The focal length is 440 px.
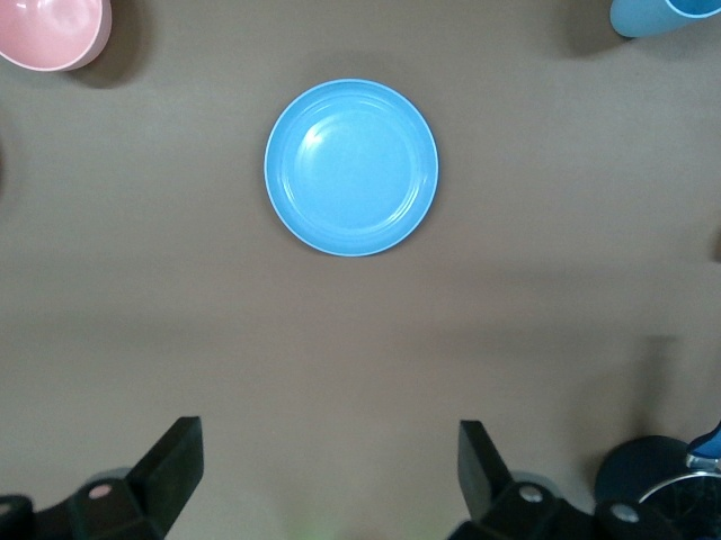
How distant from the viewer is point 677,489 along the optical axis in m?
0.51

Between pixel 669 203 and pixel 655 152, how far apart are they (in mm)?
65

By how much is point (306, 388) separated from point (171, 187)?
0.31 m

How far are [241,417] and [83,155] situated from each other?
1.268ft

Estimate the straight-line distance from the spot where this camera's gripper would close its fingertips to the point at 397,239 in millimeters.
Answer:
374

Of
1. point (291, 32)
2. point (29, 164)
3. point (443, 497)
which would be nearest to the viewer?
point (291, 32)

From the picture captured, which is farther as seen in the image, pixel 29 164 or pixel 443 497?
pixel 443 497

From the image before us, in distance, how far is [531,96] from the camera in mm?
498

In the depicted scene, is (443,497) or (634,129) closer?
(634,129)

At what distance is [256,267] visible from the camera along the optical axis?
0.55 meters

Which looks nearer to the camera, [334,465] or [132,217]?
[132,217]

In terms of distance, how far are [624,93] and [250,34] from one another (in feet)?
1.42

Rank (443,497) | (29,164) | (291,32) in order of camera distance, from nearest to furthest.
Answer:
(291,32), (29,164), (443,497)

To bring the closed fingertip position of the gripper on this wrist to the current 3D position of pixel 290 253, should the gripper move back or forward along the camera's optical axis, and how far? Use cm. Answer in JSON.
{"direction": "forward", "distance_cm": 37.8}

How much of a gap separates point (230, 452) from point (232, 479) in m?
0.04

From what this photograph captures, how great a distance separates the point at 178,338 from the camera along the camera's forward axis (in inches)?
22.37

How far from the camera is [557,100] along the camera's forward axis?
499 millimetres

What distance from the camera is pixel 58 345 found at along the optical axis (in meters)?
0.57

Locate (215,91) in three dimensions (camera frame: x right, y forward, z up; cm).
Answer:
(-17.1, 50.1, 20.9)

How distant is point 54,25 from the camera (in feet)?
1.57

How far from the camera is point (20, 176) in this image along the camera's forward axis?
525 millimetres

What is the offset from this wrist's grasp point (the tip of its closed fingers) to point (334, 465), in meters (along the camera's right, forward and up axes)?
(-0.030, 0.443, -0.211)

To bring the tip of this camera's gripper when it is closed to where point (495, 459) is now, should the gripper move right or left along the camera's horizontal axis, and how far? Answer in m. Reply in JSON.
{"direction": "right", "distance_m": 0.047}

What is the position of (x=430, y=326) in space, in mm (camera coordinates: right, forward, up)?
(87, 561, -71)

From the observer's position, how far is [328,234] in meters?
0.53

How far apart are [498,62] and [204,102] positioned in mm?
340

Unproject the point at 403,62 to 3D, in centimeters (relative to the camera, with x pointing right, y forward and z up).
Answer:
(4.6, 49.2, 23.8)
